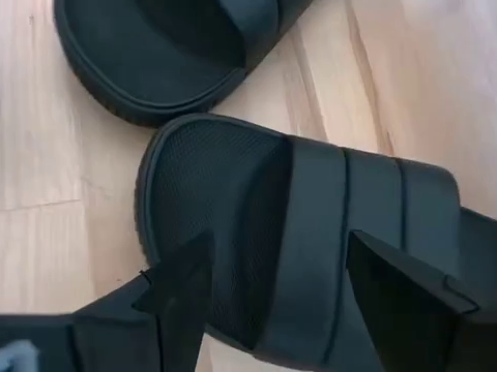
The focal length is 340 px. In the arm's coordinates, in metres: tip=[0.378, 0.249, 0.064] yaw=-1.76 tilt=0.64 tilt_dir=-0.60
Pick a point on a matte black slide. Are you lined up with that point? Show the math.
Matte black slide: at (247, 182)
Where the gripper would land if lowered straight down: (256, 247)
Offset right in the image ≈ -0.002 m
Offset up in the image ≈ 0.029 m
Image right, in the arm's axes = (cos(yaw), sin(yaw)) = (cos(-1.76), sin(-1.76)) = (-0.188, -0.982)
Image up, in the arm's axes = (-sin(yaw), cos(yaw)) = (0.982, -0.188)
Move = offset right × image right + offset up × image up = -0.002 × (-0.188, -0.982) + 0.029 × (0.982, -0.188) = (0.029, -0.003) m
Goal = tip + move = (0.378, 0.249) + (0.029, -0.003) = (0.407, 0.246) m
Length of the move = √(0.029² + (-0.003)²) = 0.029 m
Lined up (within 0.02 m)? 0.029 ≥ 0.02, so no
